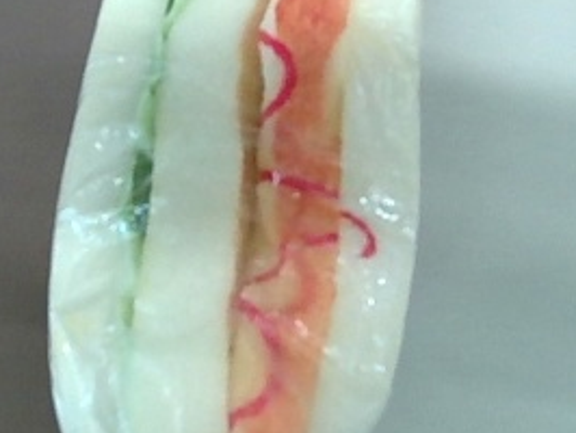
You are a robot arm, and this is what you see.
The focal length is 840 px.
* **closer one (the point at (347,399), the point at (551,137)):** The point at (347,399)
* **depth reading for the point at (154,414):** 4.2 in
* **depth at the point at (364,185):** 4.4 in
